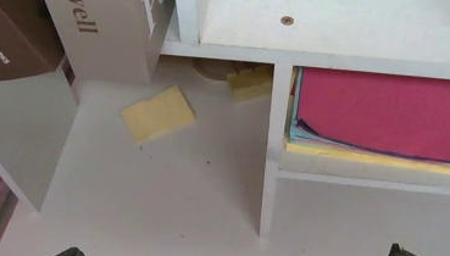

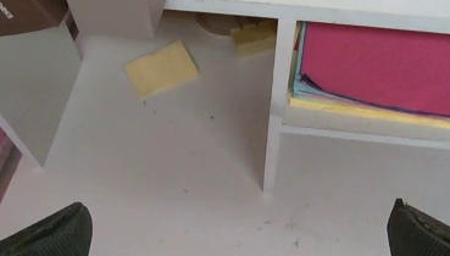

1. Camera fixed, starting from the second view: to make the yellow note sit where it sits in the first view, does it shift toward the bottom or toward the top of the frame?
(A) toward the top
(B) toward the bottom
(B)
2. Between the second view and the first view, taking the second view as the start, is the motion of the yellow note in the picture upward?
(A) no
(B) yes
(A)
